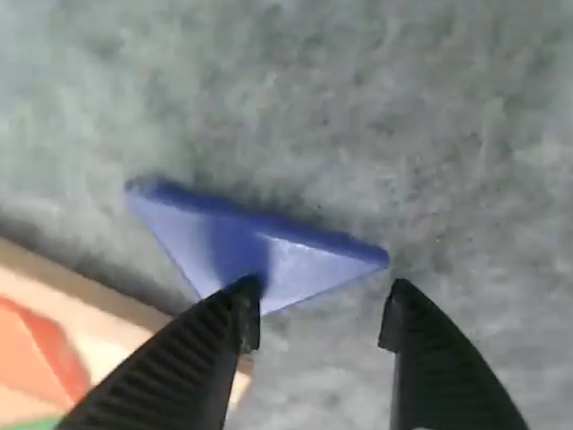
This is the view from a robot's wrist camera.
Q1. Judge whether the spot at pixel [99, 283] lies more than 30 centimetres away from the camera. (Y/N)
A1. N

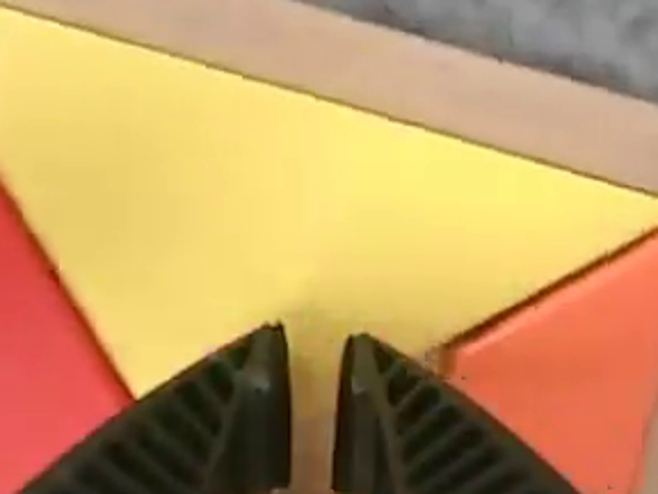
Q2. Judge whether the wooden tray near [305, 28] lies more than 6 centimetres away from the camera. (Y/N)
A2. Y

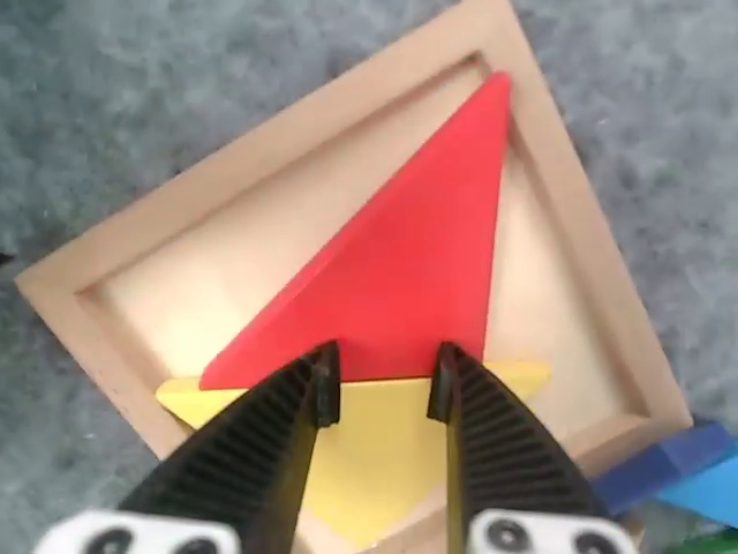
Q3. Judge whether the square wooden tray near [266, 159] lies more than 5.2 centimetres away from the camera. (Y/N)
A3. Y

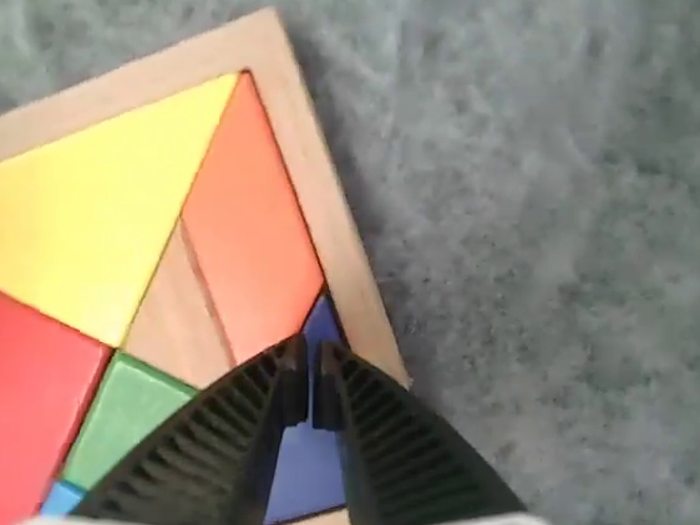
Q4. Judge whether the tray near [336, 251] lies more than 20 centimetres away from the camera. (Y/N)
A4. N

